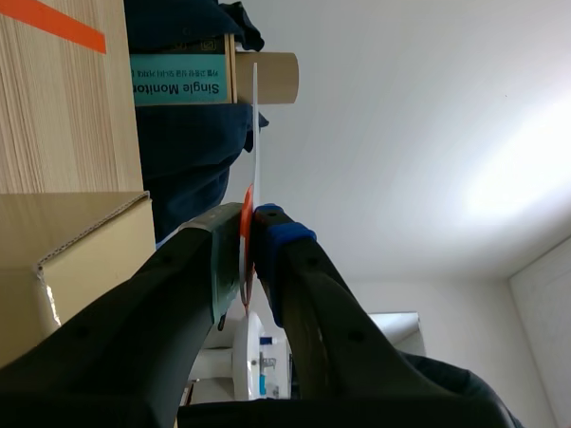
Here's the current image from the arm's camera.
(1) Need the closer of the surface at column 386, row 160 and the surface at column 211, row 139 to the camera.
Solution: surface at column 211, row 139
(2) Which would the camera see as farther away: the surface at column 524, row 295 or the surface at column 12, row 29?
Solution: surface at column 524, row 295
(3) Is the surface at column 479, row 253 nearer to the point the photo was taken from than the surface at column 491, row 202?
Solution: nope
